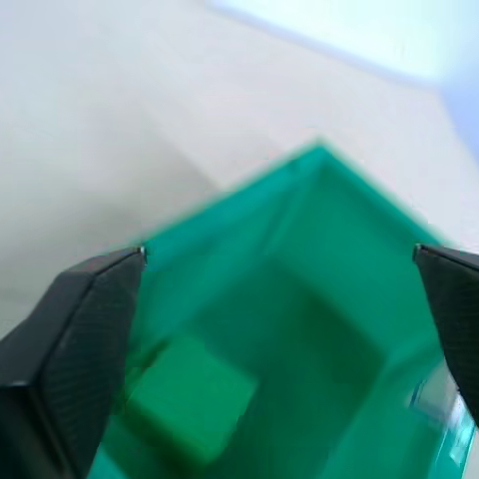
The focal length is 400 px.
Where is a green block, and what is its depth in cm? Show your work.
Pixel: (187, 403)
Opposite edges: (146, 371), (232, 432)
Size in pixels = √((232 - 146)² + (432 - 371)²) = 105 px
True size ≈ 4.3 cm
Depth = focal length · true size / size in pixels = 400 · 4.3 / 105 = 16.4 cm
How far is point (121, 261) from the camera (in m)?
0.085
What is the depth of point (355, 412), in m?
0.221
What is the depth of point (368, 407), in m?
0.222
